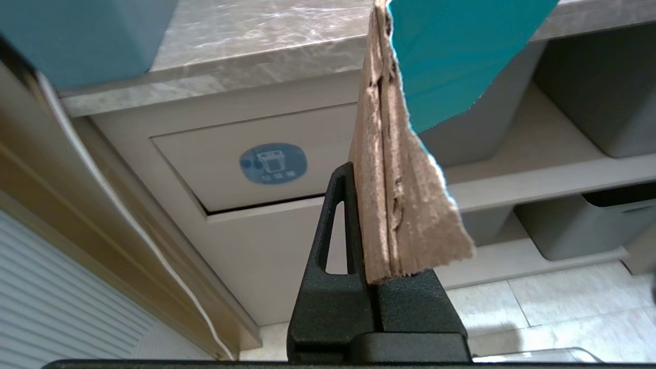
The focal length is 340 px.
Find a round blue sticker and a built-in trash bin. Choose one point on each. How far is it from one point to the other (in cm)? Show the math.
Round blue sticker: at (274, 162), depth ≈ 51.4 cm
Built-in trash bin: at (579, 224), depth ≈ 85.6 cm
Difference across the image ≈ 73.7 cm
Depth difference = 85.6 - 51.4 = 34.2 cm
Total distance = √(difference across the image² + depth difference²) = √(73.7² + 34.2²) = 81.2 cm
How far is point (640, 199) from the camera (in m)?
0.871
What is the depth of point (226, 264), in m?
0.709
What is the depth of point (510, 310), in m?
0.988
